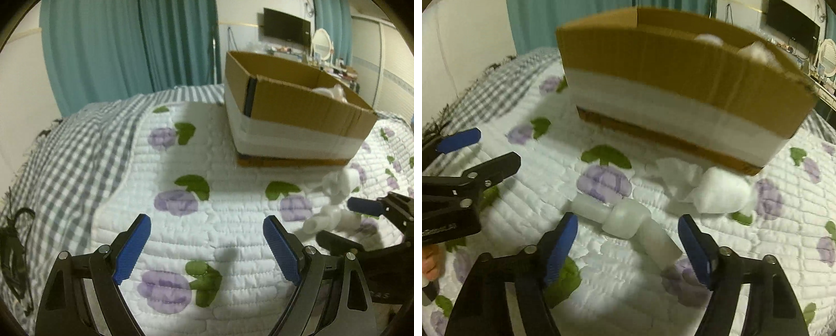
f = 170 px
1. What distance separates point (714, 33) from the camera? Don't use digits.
One hundred seventy-seven millimetres
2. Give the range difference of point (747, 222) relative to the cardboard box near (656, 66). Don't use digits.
Twenty-six millimetres
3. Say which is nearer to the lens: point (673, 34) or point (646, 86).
Point (673, 34)
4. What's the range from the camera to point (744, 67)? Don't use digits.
Seventy-three millimetres
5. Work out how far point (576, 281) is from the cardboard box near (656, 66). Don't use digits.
One hundred fifty-four millimetres
